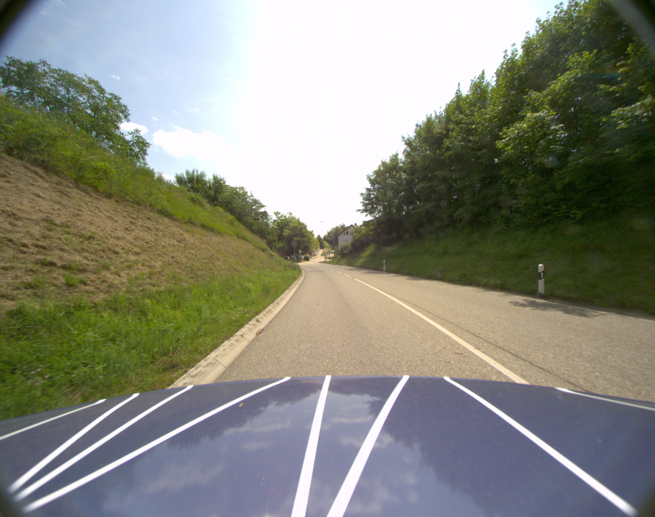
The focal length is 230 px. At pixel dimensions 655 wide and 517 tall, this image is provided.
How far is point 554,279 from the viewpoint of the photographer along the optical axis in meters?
8.19

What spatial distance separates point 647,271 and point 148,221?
15.5 meters

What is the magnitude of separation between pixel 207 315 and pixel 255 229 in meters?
33.1

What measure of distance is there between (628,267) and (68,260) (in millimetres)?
13790

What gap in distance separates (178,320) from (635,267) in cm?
1208

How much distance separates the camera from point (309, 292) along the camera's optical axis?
36.4ft

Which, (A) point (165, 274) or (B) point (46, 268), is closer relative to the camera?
(B) point (46, 268)

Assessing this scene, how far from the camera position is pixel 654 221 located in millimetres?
7021

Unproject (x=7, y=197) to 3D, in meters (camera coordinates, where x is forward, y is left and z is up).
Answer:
(4.27, 5.95, 1.17)

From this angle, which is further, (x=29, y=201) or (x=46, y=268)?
(x=29, y=201)

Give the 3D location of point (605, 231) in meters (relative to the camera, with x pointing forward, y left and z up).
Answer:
(7.97, -9.59, 1.01)

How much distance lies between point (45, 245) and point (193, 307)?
264 cm

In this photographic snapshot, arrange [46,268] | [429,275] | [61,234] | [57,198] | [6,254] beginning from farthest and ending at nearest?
1. [429,275]
2. [57,198]
3. [61,234]
4. [46,268]
5. [6,254]

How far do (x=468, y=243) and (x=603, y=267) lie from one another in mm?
6999

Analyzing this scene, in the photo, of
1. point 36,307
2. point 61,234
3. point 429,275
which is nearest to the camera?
point 36,307

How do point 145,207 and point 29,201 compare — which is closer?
point 29,201

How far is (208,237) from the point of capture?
12689 millimetres

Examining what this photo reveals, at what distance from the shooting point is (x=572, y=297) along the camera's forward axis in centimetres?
721

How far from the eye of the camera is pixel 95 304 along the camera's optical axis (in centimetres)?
383

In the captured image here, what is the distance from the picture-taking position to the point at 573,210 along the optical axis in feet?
32.1

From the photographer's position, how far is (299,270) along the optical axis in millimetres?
21795

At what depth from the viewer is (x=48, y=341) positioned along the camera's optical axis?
8.84ft

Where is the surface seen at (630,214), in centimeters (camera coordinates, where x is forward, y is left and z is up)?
(800, -1047, 163)
